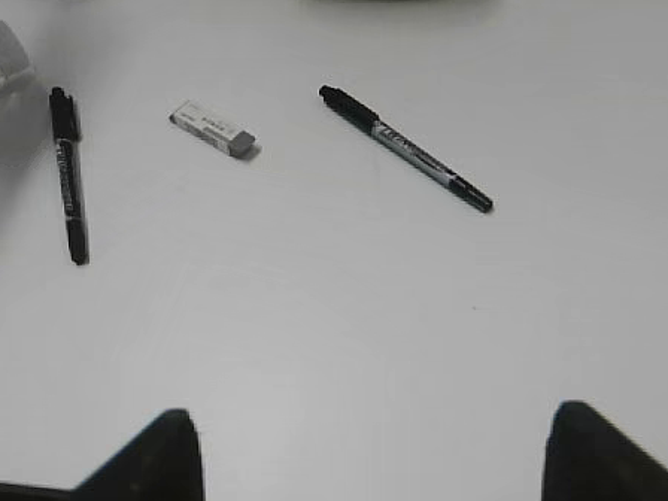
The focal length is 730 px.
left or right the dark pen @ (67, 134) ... Left
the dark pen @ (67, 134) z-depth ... 45.5 cm
